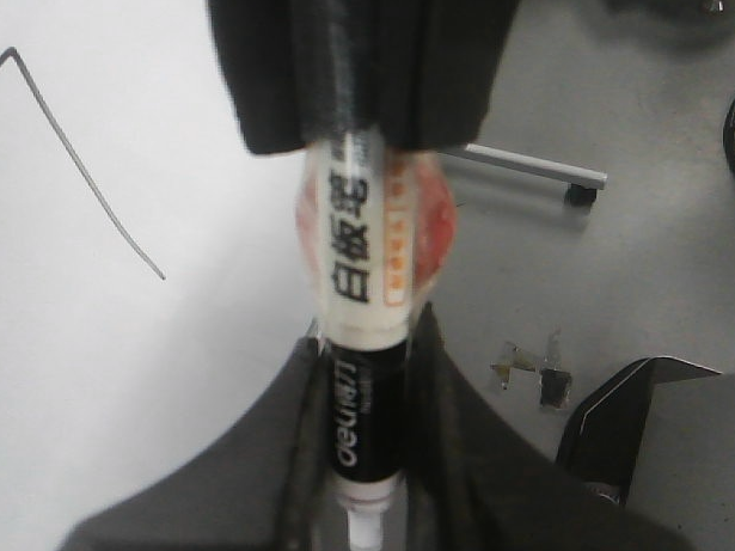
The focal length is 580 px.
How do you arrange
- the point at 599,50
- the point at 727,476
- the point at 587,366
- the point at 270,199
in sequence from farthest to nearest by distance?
the point at 599,50, the point at 587,366, the point at 727,476, the point at 270,199

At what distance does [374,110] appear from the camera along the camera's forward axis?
0.077 m

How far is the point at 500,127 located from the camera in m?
1.293

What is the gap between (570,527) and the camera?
6.2cm

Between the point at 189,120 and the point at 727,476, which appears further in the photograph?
the point at 727,476

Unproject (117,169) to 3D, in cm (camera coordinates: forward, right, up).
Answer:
(33.2, -14.1, 6.0)

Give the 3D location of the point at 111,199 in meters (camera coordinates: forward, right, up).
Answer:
(0.331, -0.144, 0.043)

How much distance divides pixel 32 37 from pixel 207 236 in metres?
0.139

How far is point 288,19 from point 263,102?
0.44 inches

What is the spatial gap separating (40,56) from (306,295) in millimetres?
213

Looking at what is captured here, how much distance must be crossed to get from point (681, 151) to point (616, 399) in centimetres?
59.1

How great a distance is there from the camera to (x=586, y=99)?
127.5 cm

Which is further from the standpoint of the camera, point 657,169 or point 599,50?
point 599,50

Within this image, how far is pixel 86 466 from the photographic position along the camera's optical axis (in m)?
0.330

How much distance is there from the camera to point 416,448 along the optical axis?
4.07 inches

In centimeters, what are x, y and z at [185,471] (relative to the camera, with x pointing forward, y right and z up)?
(7.3, -2.2, -2.4)

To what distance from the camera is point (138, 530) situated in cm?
5.7

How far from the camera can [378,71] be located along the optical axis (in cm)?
7.1

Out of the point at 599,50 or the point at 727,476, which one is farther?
the point at 599,50

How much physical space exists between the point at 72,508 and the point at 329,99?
33.0 centimetres

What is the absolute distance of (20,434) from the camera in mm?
309

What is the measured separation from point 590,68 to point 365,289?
4.570 feet

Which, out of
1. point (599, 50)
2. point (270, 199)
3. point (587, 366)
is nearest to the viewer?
point (270, 199)
